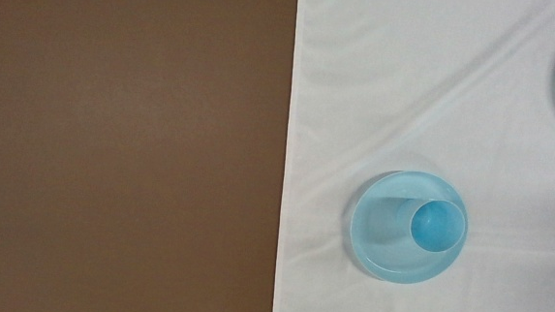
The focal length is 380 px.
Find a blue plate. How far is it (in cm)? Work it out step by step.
Position in the image: (398, 261)
Opposite edges: (407, 171), (407, 283)
Size in pixels = 283 - 171 = 112 px
Real size ≈ 18.4 cm
Distance from the camera = focal length · real size / size in pixels = 380 · 18.4 / 112 = 62.4 cm
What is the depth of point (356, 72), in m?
0.577
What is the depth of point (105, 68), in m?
0.592
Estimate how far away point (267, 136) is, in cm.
59.9
